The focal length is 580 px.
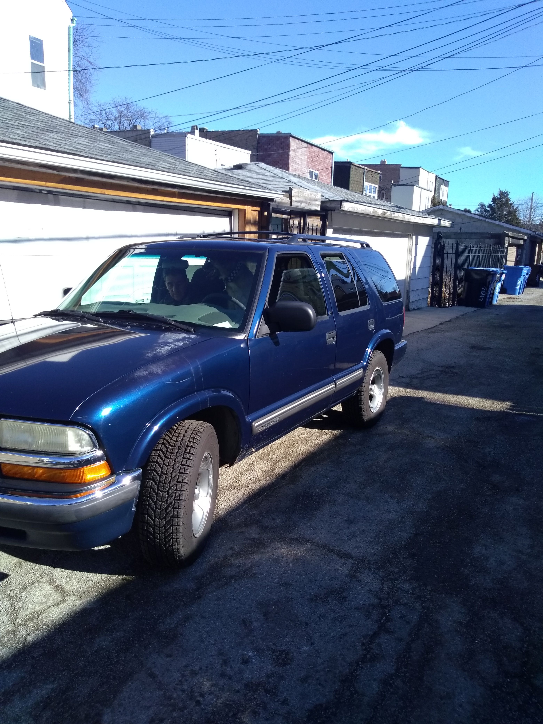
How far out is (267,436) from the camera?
4.21 meters

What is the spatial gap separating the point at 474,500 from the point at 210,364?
2.49 m

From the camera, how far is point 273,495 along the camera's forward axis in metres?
4.57

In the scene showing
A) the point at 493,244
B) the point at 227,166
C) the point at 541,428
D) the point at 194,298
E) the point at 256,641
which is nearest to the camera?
the point at 256,641

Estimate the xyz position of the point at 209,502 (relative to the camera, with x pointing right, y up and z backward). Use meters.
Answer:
(-0.39, -0.89, -3.70)

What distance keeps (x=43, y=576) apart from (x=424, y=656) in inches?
85.2

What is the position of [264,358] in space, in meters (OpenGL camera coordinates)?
(-0.05, 0.02, -4.02)

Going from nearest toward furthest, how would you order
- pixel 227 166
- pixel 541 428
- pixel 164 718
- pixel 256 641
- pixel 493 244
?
1. pixel 164 718
2. pixel 256 641
3. pixel 541 428
4. pixel 227 166
5. pixel 493 244

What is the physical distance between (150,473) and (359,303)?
10.2 feet

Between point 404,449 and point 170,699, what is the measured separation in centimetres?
368

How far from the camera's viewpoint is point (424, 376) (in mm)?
9117

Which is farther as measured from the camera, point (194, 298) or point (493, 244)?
point (493, 244)

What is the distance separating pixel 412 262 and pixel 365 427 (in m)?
12.9

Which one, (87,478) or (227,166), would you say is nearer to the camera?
(87,478)

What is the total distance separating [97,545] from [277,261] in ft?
8.14

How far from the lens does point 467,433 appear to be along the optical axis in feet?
20.6

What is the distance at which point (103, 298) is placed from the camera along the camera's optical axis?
173 inches

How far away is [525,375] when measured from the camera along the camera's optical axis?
9.40 meters

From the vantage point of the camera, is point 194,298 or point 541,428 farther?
point 541,428

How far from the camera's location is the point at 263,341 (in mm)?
4016

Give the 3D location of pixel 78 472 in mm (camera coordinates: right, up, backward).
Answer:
(-914, -521, -2758)

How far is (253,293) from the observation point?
4141mm

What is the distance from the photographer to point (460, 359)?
34.6 ft
